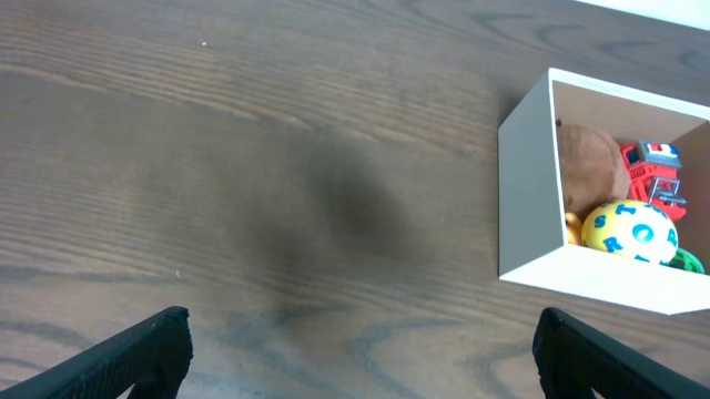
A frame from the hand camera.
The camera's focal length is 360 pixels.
Query: how much further forward from the fingertips to the brown plush toy @ column 595, row 175
Use millimetres.
Result: 228 millimeters
Query: How far across, left or right, is the brown plush toy @ column 595, row 175 from the jaws? Use millimetres.
Result: Right 213 millimeters
Query: gripper pushed 100 millimeters where it points... still short of the yellow ball @ column 627, row 228? Answer yes or no.
Result: Yes
Query: Quick one: lateral offset from the jaws to the yellow ball @ column 627, row 228? Use millimetres.
Result: Right 213 millimeters
